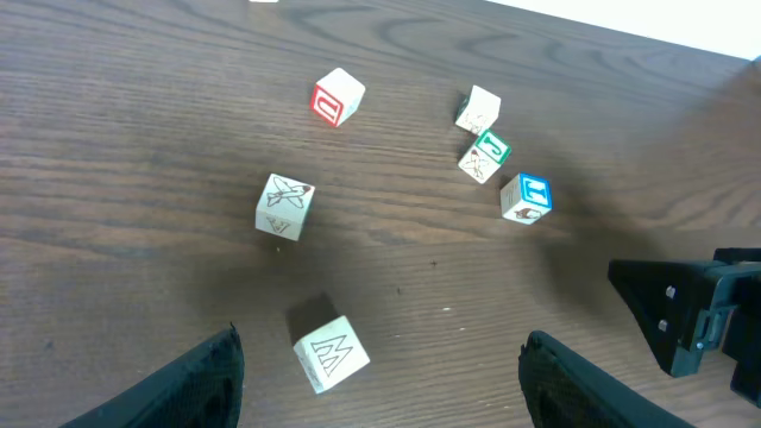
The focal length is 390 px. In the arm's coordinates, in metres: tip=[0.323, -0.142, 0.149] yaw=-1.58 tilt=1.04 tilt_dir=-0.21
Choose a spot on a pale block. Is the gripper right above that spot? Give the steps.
Pale block: pixel (328, 350)
Going straight down, the gripper lands at: (291, 404)
Gap right in the image ≈ 0.013 m
Gap up in the image ≈ 0.025 m
Image right, in the arm's axes = (cos(yaw), sin(yaw)) = (cos(-1.58), sin(-1.58)) = (-0.009, -1.000)
Image up, in the arm's axes = (-sin(yaw), cos(yaw)) = (1.000, -0.009)
Move = gap right × image right + gap up × image up = 0.013 × (-0.009, -1.000) + 0.025 × (1.000, -0.009) = (0.025, -0.013) m
Target = tip + move = (0.323, -0.142) + (0.025, -0.013) = (0.348, -0.155) m
Distance to move = √(0.025² + (-0.013)²) = 0.028 m
Lined up (within 0.02 m)? 0.028 ≥ 0.02, so no
